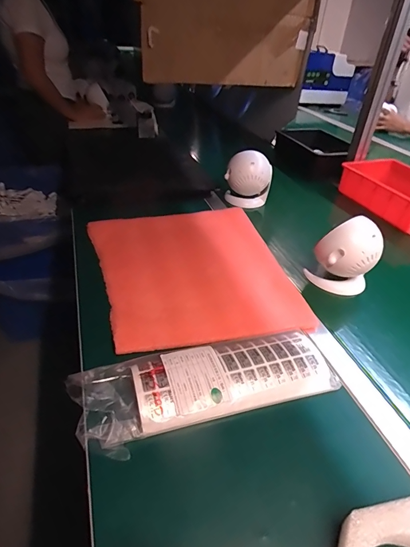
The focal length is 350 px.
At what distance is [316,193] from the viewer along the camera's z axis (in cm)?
113.6

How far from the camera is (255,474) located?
411 mm

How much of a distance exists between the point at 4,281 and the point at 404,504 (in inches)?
51.19

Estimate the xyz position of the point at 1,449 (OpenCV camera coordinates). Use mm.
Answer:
(-808, 699, 1371)

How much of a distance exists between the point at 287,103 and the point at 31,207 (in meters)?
1.099

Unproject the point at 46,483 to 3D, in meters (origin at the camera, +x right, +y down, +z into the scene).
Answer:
(-0.626, 0.828, 1.367)

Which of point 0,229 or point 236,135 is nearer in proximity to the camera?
point 0,229

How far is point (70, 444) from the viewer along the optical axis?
1.417 metres

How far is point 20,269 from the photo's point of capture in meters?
1.217

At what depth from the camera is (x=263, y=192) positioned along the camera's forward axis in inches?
36.93

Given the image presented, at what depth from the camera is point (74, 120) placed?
4.679 ft

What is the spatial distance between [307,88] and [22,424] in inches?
87.69

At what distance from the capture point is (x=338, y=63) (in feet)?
6.438

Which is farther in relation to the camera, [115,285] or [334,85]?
[334,85]

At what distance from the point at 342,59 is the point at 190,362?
2.136 meters

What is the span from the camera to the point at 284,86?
1.187m

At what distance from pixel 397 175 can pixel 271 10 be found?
664 millimetres

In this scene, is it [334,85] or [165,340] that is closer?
[165,340]

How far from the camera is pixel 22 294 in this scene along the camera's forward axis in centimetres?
128.2

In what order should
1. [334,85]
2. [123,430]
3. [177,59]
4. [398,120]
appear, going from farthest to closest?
[334,85] > [398,120] > [177,59] > [123,430]

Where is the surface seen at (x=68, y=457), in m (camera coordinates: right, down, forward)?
(-0.556, 0.750, 1.408)

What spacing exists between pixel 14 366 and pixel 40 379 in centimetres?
11.6

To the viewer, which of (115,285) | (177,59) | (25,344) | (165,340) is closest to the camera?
(165,340)
